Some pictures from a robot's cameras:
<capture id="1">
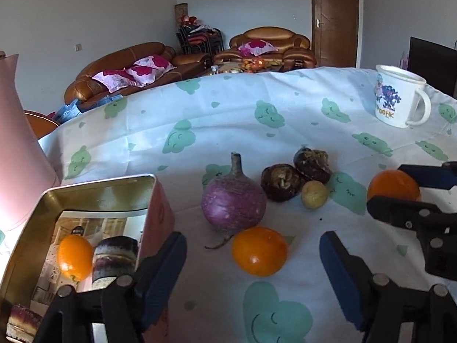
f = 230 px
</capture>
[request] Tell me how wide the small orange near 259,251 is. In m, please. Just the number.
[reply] 0.039
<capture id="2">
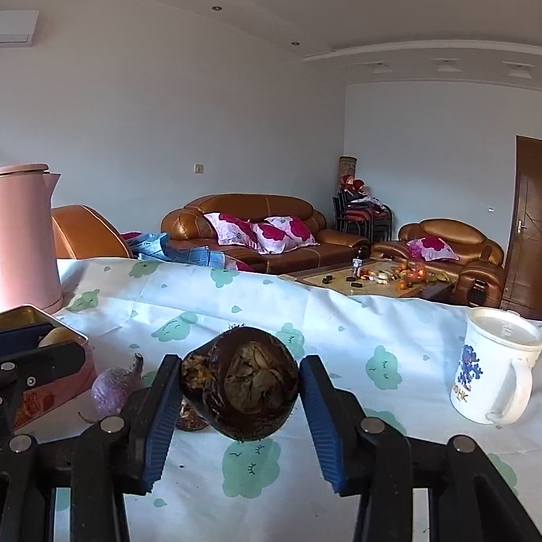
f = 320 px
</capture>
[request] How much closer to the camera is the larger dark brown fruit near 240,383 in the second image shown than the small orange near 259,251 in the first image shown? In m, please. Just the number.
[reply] 0.034
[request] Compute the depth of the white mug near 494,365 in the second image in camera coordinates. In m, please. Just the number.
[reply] 0.213
